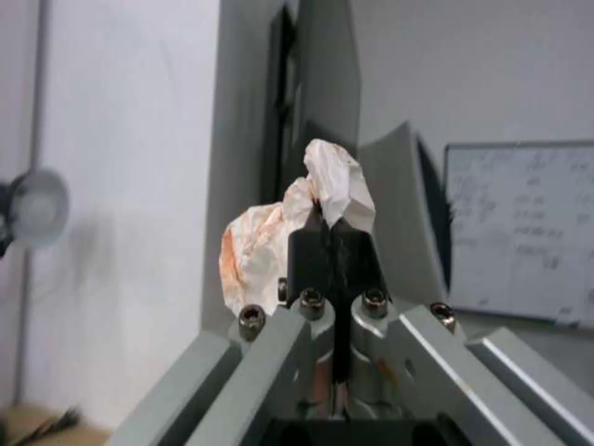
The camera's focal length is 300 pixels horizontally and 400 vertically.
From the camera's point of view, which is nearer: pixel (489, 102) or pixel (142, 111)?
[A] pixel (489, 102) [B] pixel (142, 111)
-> [B] pixel (142, 111)
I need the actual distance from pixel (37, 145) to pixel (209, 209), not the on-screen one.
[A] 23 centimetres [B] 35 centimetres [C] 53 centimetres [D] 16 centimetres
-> [C] 53 centimetres
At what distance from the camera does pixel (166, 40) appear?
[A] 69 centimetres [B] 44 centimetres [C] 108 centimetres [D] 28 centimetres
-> [A] 69 centimetres
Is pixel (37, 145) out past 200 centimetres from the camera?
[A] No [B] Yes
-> [A] No
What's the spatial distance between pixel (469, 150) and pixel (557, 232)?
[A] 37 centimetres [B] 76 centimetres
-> [B] 76 centimetres
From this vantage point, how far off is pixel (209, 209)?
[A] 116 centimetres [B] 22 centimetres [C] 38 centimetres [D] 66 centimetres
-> [D] 66 centimetres
